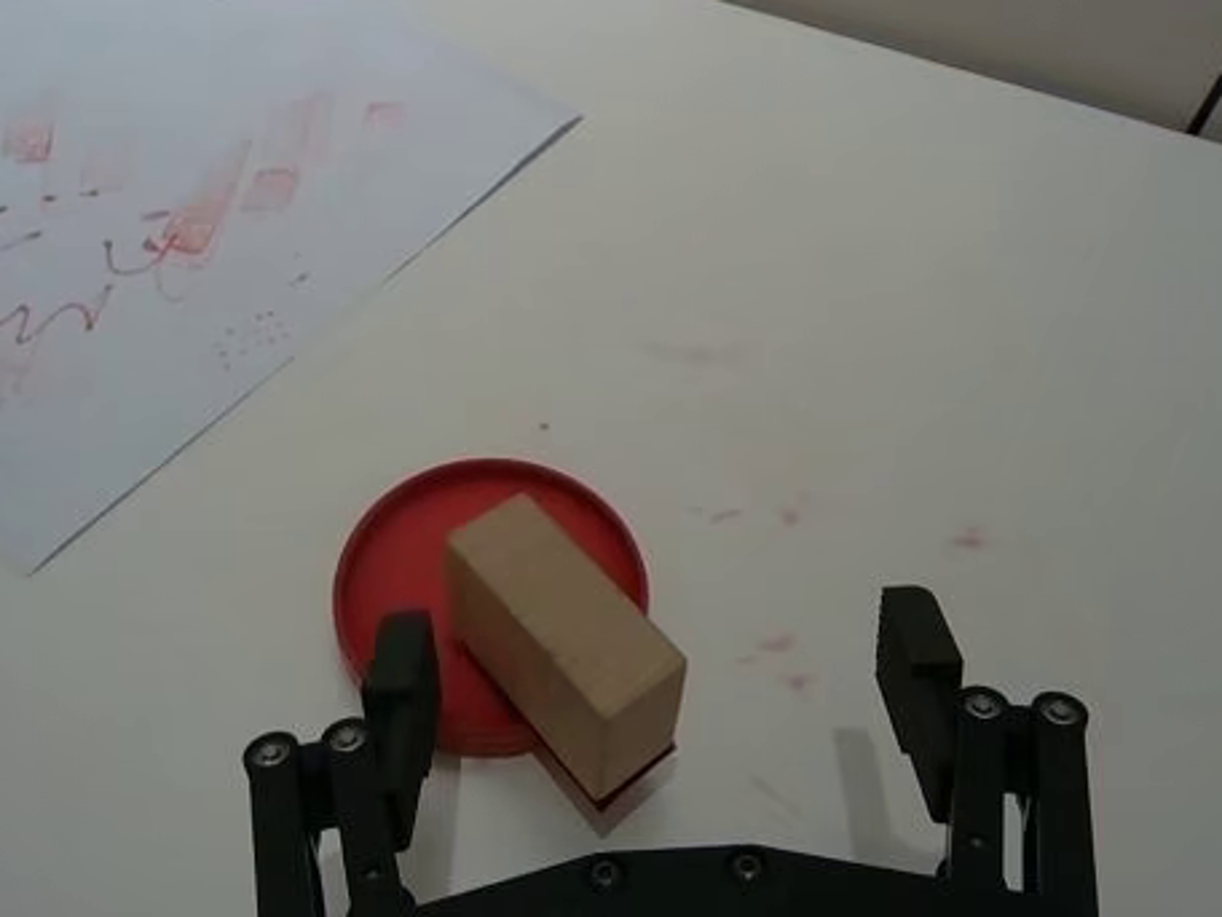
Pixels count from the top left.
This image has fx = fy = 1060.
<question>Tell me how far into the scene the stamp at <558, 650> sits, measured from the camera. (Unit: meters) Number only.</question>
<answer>0.180</answer>
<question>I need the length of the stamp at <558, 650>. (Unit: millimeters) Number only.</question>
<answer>57</answer>
